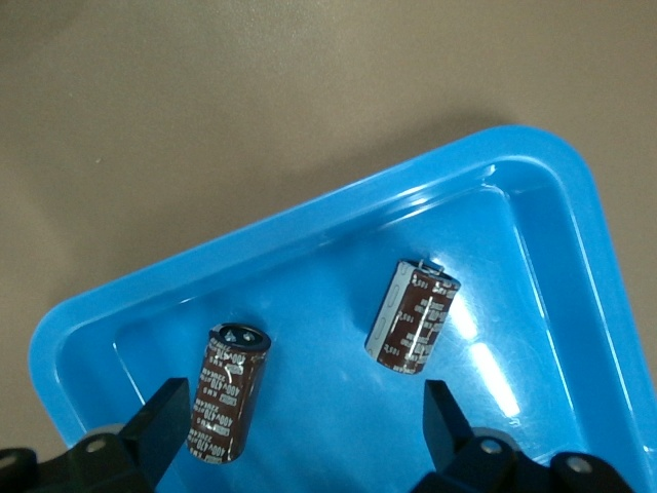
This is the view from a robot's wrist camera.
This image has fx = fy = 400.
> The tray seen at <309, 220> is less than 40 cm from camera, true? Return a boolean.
True
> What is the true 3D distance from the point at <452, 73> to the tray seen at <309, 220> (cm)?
9.6 cm.
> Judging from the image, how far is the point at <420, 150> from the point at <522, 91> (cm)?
5.3 cm.
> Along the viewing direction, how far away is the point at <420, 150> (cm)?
18.8 cm.
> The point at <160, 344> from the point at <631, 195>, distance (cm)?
24.6 cm.
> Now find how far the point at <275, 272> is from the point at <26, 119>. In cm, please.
14.2 cm.
